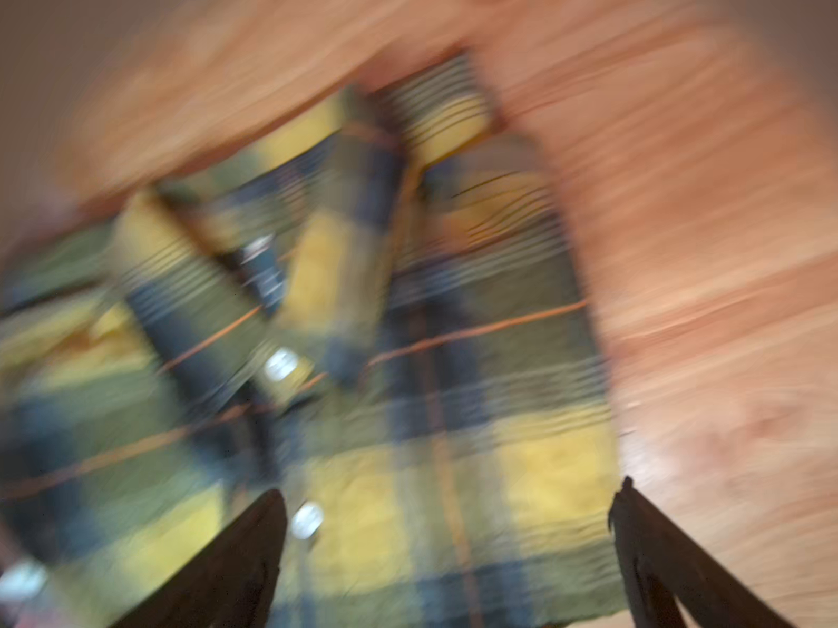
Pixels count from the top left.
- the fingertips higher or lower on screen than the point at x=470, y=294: lower
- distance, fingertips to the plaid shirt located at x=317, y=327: 113 mm
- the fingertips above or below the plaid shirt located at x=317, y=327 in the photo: below
